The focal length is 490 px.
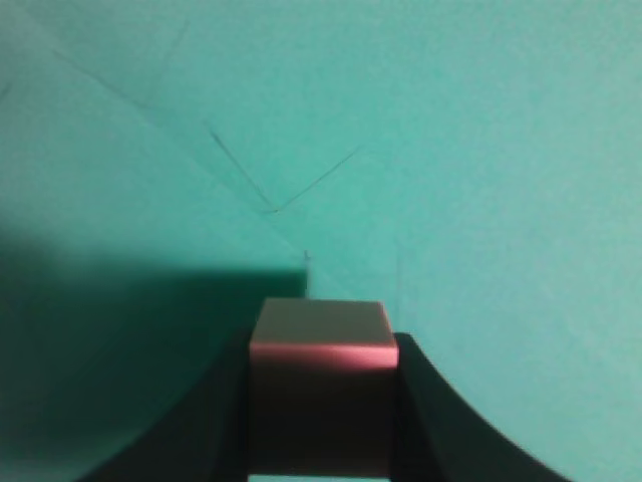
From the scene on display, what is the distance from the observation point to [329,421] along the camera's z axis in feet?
0.32

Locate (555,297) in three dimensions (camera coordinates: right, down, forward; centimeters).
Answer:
(7.6, 2.5, 16.3)

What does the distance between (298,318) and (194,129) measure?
65 mm

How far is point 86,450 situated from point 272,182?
0.11 meters

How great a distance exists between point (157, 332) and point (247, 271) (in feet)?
0.11

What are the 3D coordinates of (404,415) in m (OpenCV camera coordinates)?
(0.014, 0.032, 0.083)

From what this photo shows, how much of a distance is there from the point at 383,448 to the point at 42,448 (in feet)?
0.41

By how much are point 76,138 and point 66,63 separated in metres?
0.02

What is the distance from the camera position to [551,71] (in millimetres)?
143

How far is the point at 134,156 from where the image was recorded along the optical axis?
143 millimetres

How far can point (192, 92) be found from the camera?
139 millimetres

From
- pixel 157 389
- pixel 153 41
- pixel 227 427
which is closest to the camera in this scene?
pixel 227 427

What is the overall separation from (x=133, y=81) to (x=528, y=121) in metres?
0.11

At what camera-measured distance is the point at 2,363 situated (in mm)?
156

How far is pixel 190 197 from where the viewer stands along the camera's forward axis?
5.75 inches

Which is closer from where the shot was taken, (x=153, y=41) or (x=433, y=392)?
(x=433, y=392)

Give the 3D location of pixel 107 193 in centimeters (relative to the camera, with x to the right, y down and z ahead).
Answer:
(-6.3, -0.9, 14.4)

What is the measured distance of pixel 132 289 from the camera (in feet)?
0.50

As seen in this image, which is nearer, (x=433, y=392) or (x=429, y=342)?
(x=433, y=392)

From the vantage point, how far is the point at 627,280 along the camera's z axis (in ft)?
0.54

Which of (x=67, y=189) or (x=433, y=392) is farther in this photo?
(x=67, y=189)

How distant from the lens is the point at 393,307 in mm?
159

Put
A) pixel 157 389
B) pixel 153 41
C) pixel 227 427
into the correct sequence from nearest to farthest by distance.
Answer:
pixel 227 427 → pixel 153 41 → pixel 157 389
